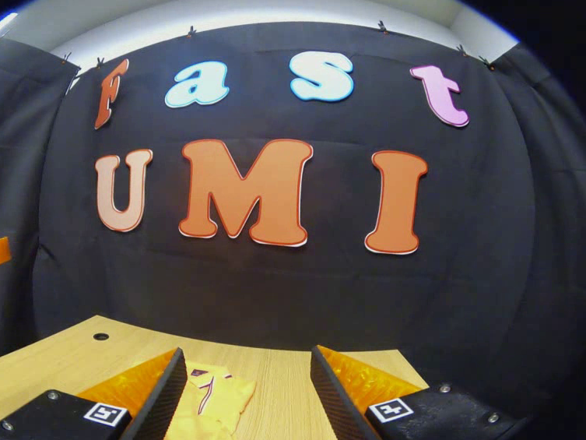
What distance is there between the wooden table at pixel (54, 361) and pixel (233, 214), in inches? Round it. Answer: Best guess: 26 in.
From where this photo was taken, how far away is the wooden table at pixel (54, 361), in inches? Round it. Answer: Estimated at 11 in.
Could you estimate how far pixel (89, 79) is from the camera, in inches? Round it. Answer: Maybe 23 in.
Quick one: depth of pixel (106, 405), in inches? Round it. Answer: Maybe 2 in.
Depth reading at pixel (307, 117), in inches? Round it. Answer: Its depth is about 24 in.
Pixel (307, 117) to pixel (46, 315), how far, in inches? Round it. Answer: 47 in or so.
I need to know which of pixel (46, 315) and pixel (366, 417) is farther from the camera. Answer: I'd go with pixel (46, 315).
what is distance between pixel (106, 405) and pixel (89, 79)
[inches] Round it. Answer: 46 in
